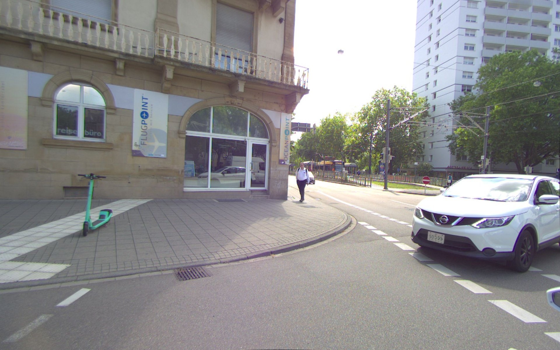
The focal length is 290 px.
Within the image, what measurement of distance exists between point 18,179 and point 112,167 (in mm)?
2371

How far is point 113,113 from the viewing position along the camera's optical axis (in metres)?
9.51

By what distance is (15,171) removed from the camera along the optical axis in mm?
8346

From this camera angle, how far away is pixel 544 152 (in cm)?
5255

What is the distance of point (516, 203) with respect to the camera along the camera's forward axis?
16.3ft

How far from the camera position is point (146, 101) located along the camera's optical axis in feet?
32.6

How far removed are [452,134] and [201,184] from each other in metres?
58.6

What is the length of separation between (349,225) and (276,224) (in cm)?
223

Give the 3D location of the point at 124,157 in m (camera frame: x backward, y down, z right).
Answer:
(-9.73, -0.63, -5.33)

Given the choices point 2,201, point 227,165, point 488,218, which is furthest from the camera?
point 227,165

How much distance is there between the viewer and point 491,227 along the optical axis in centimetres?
473

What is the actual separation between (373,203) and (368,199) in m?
1.94

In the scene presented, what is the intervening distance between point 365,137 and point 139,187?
224 ft

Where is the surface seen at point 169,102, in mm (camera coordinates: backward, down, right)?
(-10409, -2594, -4075)

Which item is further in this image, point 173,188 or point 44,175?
point 173,188

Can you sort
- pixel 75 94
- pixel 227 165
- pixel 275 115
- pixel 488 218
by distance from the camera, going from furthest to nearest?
pixel 227 165
pixel 275 115
pixel 75 94
pixel 488 218

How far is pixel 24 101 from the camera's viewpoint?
8358mm

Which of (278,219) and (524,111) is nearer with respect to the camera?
(278,219)

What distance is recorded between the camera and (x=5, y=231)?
5.36m

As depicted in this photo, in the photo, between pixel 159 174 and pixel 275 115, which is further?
pixel 275 115

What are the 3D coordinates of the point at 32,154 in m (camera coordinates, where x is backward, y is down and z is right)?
(-8.52, -0.64, -7.41)

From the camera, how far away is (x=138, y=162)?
9946 millimetres

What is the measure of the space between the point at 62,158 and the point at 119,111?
2.18m
